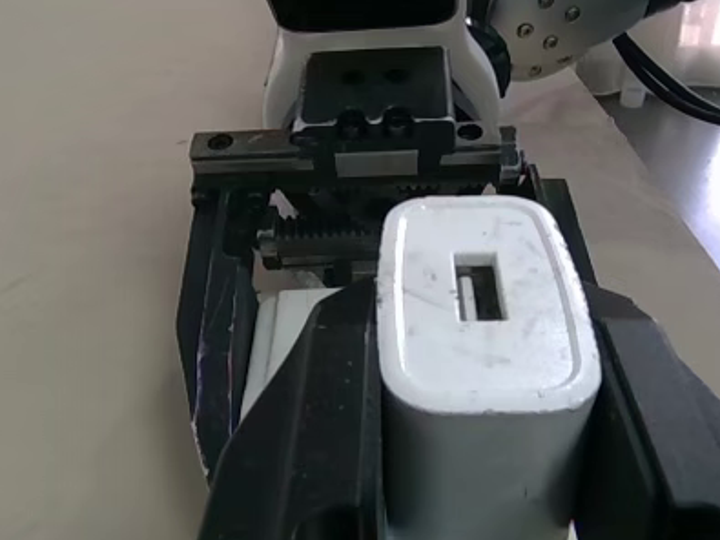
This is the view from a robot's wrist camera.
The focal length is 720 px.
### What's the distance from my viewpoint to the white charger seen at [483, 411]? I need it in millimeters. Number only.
68

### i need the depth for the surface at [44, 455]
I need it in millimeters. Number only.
171

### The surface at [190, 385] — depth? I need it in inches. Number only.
5.5

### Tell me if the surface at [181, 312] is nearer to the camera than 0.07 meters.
No

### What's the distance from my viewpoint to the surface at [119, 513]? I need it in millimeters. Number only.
158

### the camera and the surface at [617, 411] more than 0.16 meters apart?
No

